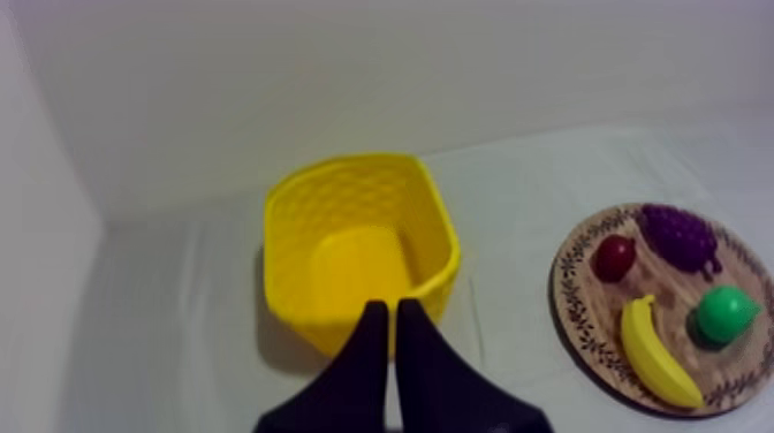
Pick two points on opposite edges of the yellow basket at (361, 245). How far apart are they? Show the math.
True size ≈ 19.2 cm
Edge pixels: (265, 280), (448, 218)
Size in pixels = sqrt((448 - 265)^2 + (280 - 218)^2) = 193 px
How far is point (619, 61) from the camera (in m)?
0.67
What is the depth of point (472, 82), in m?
0.66
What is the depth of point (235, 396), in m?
0.45
